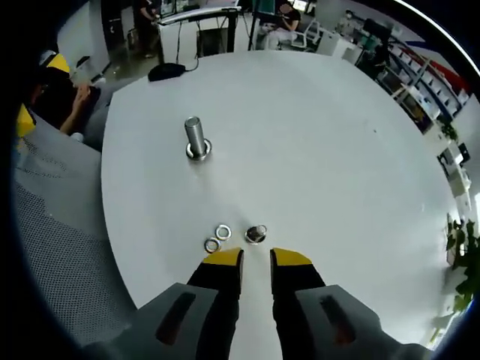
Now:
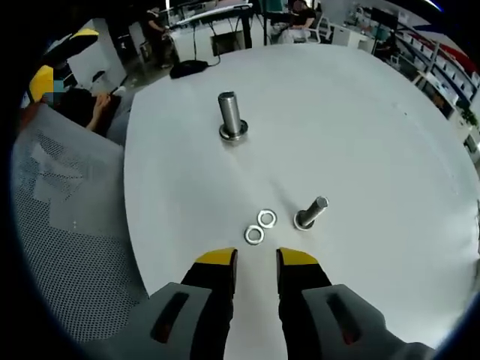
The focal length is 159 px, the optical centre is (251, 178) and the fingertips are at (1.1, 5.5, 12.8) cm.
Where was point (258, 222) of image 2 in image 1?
[216, 235]
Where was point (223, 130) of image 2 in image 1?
[189, 148]
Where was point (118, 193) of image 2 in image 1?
[94, 195]
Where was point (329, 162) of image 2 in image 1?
[285, 184]
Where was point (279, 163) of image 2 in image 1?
[237, 183]
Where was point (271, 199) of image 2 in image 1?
[228, 216]
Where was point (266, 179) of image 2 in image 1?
[225, 199]
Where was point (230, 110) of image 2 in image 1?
[195, 136]
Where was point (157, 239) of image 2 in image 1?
[133, 244]
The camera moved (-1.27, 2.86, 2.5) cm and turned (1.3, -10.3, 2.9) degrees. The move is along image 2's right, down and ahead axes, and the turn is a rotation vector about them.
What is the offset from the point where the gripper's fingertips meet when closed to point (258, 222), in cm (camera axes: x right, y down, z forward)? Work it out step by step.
Match in image 1: (216, 235)
Lens distortion: too large to triangulate
Estimated depth ≈ 14.9 cm
Right of the camera = (x - centre x) · depth / focal length = (258 - 251) · 14.9 / 159 = 0.7 cm
Down from the camera = (y - centre y) · depth / focal length = (222 - 178) · 14.9 / 159 = 4.1 cm
From the fingertips = (right, down, depth) - fingertips = (0.7, 4.1, 14.9) - (1.1, 5.5, 12.8) = (-0.4, -1.4, 2.1) cm
Between the fingers? no
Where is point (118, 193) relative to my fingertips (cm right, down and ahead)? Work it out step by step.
Match in image 1: (94, 195)
Lens distortion: too large to triangulate
Estimated depth ≈ 18.4 cm
Right of the camera ≈ -21.1 cm
Down from the camera ≈ 2.3 cm
From the fingertips = (right, down, depth) - fingertips = (-21.1, 2.3, 18.4) - (1.1, 5.5, 12.8) = (-22.2, -3.2, 5.6) cm
Between the fingers? no
